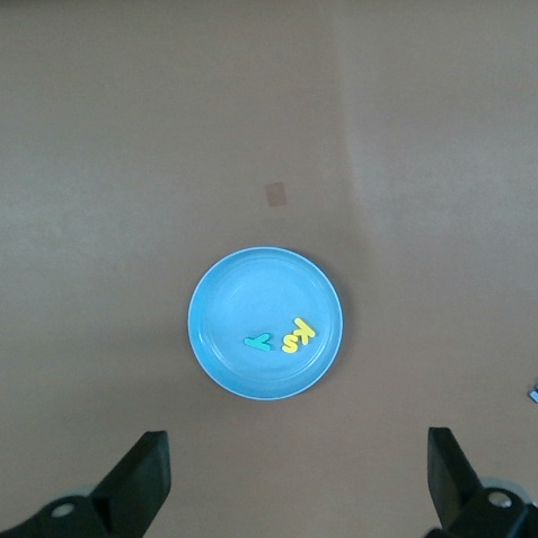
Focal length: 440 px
The gripper tips — how far from the blue plate at (246, 306)?

42.2 centimeters

